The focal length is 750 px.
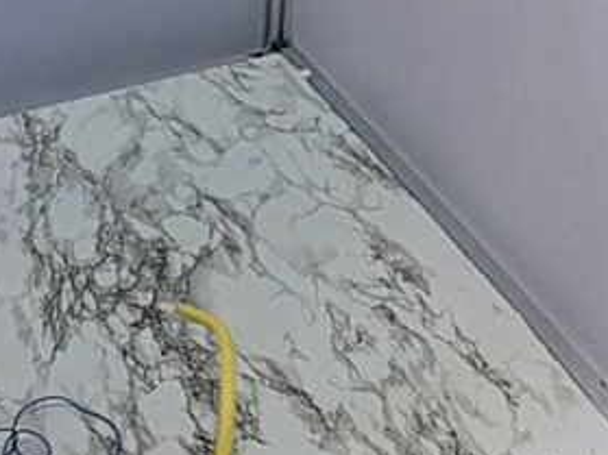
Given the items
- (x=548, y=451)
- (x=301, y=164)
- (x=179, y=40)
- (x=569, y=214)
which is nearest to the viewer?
(x=548, y=451)

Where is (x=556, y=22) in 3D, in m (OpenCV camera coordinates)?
(0.218, -0.167, 0.599)

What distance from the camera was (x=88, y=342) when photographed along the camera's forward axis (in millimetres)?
636

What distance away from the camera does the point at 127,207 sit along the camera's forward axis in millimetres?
763

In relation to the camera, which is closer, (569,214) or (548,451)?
(548,451)

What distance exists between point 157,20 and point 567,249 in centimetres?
59.7

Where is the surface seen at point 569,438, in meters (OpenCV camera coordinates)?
(0.232, 0.186, 0.614)

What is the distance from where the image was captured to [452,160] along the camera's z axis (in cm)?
79.1

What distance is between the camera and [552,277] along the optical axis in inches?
27.54

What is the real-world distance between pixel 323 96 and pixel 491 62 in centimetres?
29.6

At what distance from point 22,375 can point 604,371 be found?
520 mm

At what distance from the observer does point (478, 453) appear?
1.962 ft

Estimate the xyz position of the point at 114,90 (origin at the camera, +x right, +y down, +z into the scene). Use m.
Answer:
(-0.257, -0.185, 0.985)

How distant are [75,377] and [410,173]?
0.433 meters

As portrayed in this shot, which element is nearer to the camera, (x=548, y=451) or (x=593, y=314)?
(x=548, y=451)

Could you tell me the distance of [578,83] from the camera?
59.9 cm

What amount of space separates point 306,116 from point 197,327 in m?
0.341

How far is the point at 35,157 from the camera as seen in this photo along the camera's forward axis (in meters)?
0.801

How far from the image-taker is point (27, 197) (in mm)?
758

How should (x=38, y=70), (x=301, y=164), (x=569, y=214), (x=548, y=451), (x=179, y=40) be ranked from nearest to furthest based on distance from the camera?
(x=548, y=451), (x=569, y=214), (x=301, y=164), (x=38, y=70), (x=179, y=40)

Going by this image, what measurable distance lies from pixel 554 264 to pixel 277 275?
0.867 ft

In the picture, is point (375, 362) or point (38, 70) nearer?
point (375, 362)

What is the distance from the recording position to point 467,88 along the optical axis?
2.406 feet
